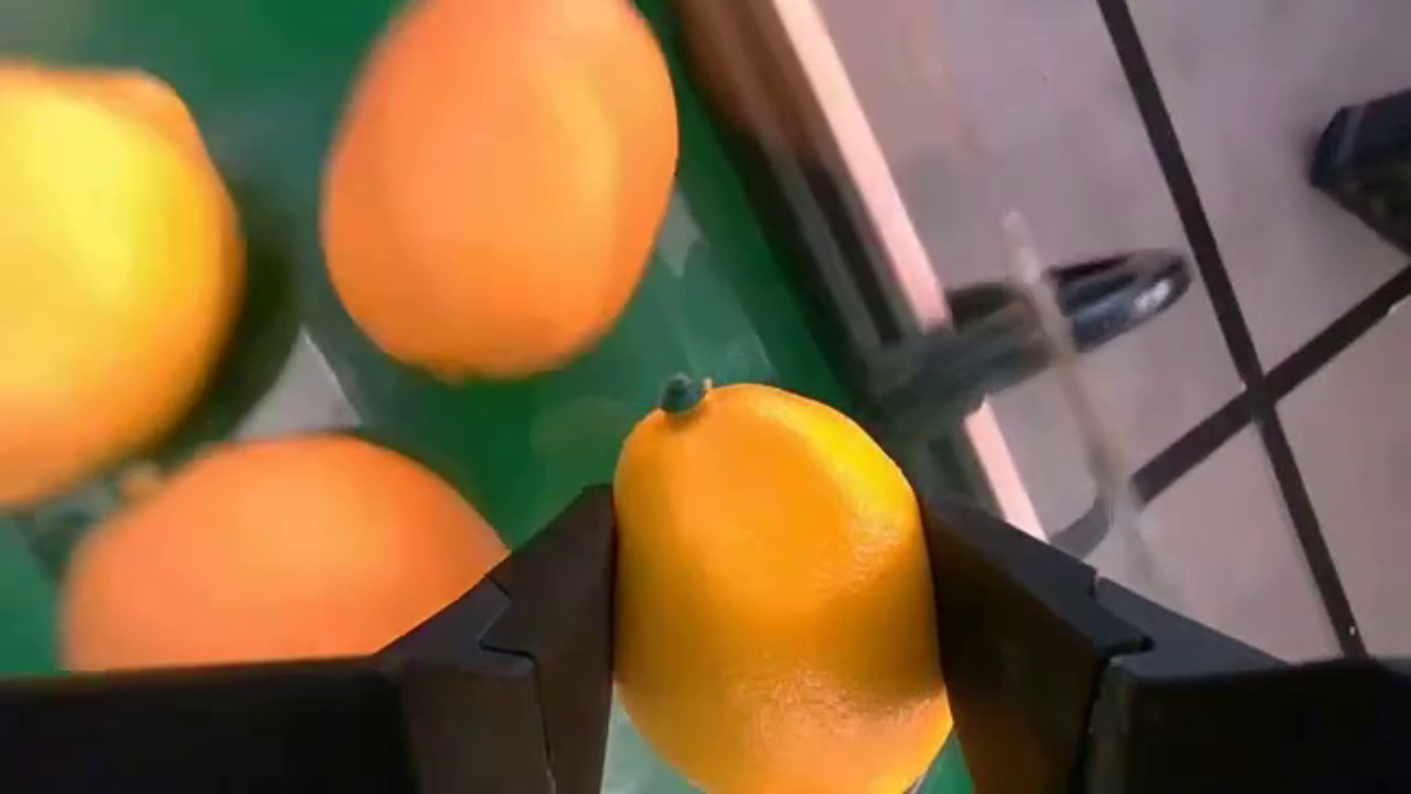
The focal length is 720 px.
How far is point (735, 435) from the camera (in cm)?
9.5
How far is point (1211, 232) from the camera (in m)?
1.495
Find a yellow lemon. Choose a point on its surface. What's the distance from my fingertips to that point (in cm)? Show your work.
Where the fingertips would meet: at (786, 520), depth ≈ 10.9 cm
Yellow lemon: at (120, 230), depth ≈ 10.1 cm
Forward = object depth - fingertip depth = 10.1 - 10.9 = -0.8 cm
Right of the fingertips ≈ -9.6 cm
Down from the fingertips ≈ -4.2 cm
Distance = sqrt(forward^2 + right^2 + down^2) = sqrt((-0.8)^2 + (-9.6)^2 + (-4.2)^2) = 10.5 cm
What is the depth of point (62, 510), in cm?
13.5
